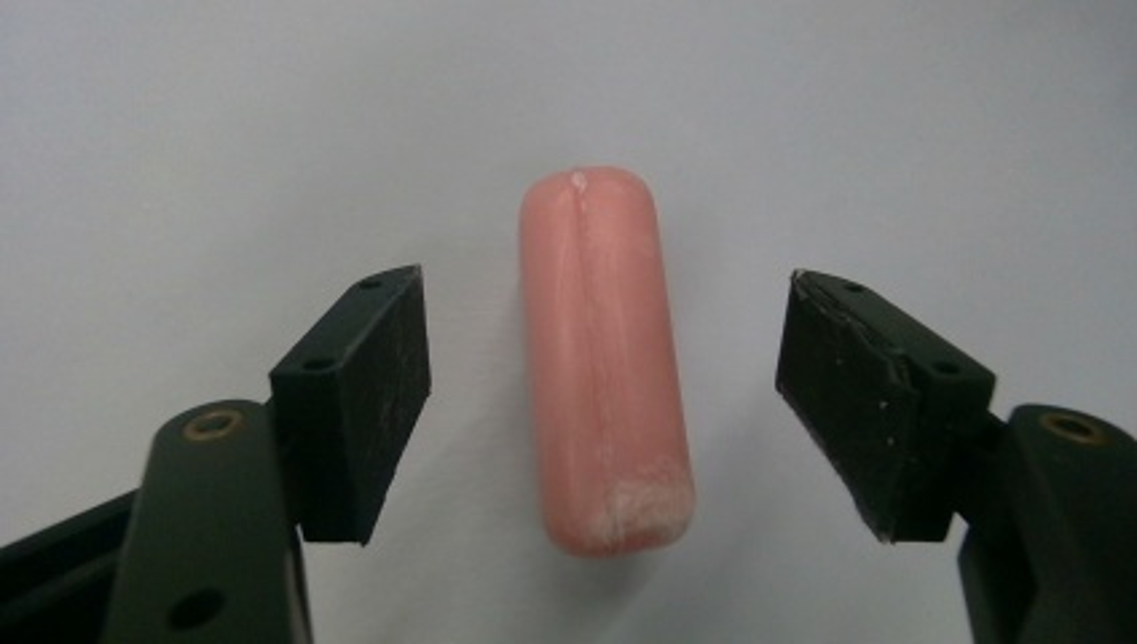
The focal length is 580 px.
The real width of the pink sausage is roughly 2.8 centimetres.
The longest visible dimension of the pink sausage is 7.6 centimetres.
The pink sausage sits 11.0 centimetres from the camera.
